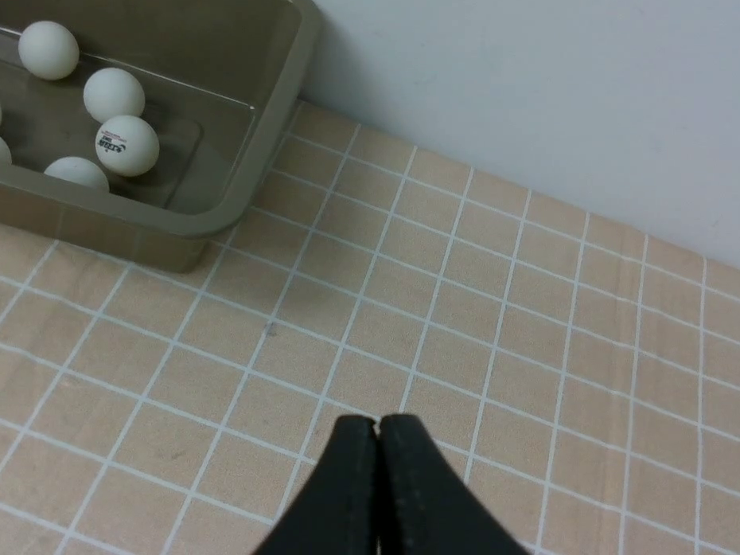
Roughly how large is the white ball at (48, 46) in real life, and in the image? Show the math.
True span ≈ 3.9 cm
Endpoints: (48, 21), (48, 80)
Span in pixels = 80 − 21 = 59 px
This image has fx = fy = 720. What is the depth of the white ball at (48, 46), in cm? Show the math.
Depth = focal length × true span ÷ span in pixels = 720 × 3.9 ÷ 59 = 47.6 cm
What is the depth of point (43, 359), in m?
0.409
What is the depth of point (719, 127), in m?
0.479
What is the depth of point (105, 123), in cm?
46.5
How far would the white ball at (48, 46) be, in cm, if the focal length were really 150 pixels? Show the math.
Depth = focal length × true span ÷ span in pixels = 150 × 3.9 ÷ 59 = 9.9 cm
